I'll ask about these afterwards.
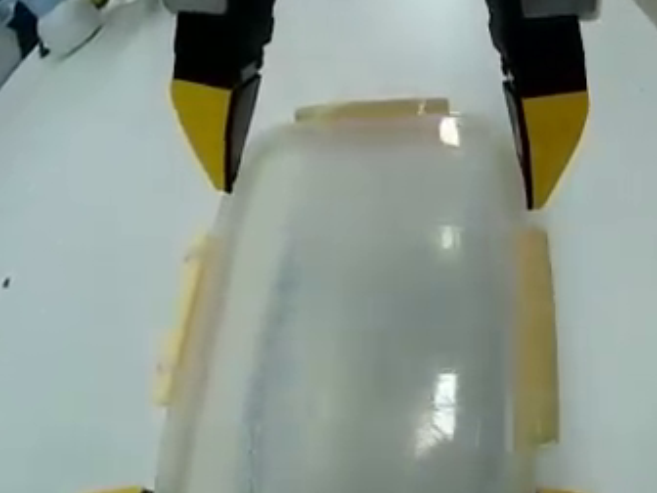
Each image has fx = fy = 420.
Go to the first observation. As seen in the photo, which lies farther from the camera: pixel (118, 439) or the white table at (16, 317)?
white table at (16, 317)
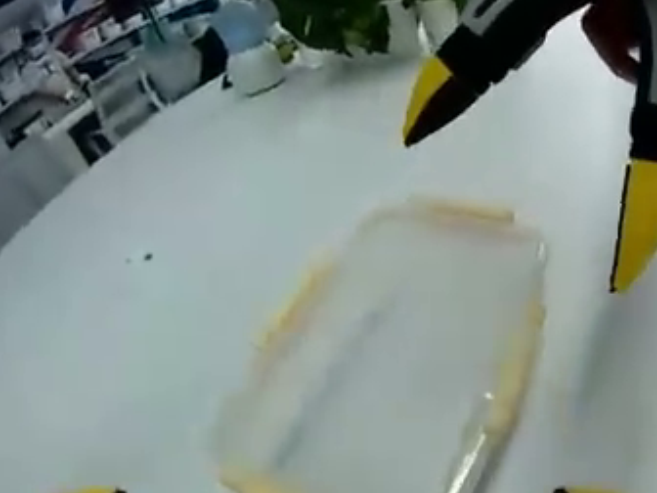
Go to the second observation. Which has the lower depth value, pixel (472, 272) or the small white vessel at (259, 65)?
pixel (472, 272)
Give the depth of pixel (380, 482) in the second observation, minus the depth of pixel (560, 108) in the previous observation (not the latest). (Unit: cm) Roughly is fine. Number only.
9
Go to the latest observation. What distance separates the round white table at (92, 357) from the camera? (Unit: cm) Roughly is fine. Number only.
34
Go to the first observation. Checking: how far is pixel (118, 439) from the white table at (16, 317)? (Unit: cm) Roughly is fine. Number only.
18
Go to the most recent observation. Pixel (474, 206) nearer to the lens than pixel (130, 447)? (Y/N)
N
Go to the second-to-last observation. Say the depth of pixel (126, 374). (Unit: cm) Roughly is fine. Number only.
21
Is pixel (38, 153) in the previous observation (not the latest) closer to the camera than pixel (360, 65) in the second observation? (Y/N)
Y
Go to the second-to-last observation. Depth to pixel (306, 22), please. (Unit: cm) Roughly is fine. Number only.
36
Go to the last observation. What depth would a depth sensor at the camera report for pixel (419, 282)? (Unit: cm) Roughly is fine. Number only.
29
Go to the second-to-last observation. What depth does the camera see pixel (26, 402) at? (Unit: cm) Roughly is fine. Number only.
23
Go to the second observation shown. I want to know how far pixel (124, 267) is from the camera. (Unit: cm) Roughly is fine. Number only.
45
